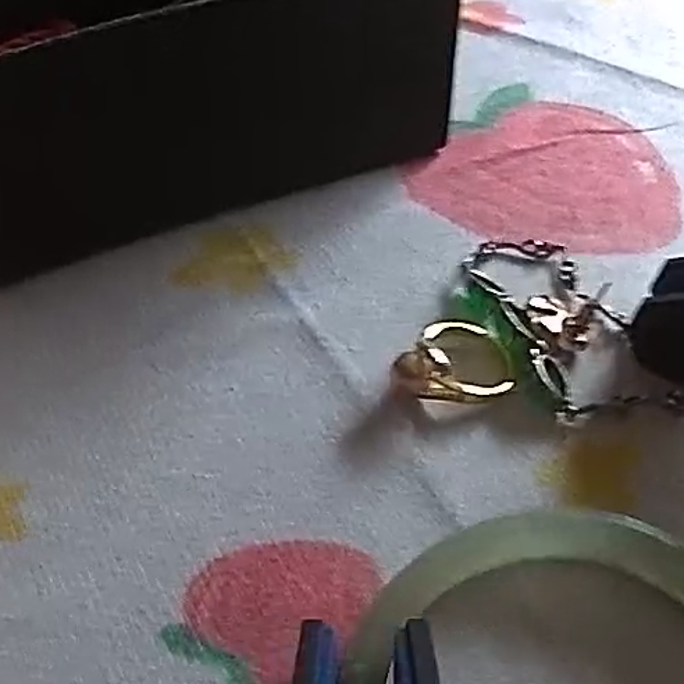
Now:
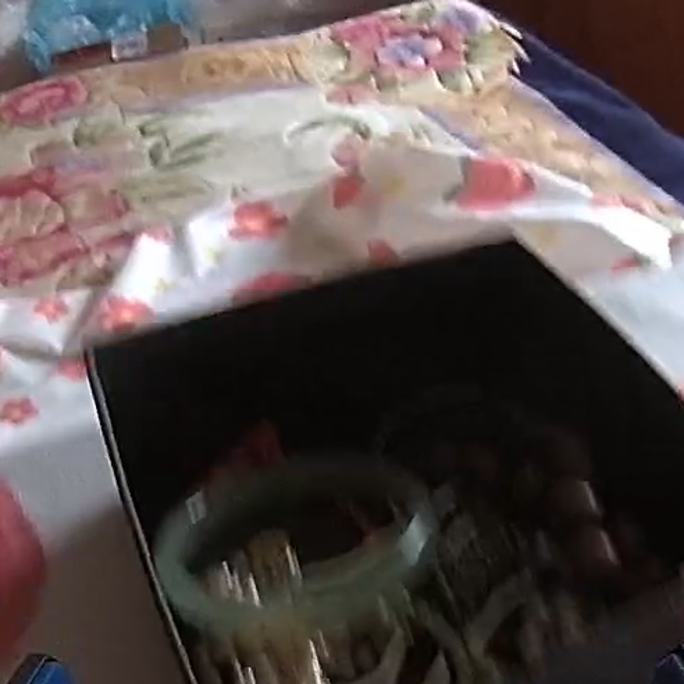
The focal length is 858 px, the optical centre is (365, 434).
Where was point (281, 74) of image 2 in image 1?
out of view
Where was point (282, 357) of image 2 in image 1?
out of view
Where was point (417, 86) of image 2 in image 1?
out of view
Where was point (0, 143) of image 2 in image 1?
out of view
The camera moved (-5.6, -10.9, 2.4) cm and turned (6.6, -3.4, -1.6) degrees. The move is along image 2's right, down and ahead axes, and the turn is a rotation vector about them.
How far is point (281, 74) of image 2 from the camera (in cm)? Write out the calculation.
Match in image 1: out of view, so can't triangulate
Depth: about 118.6 cm
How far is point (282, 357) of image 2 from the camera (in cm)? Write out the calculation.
Match in image 1: out of view, so can't triangulate
Depth: about 23.5 cm
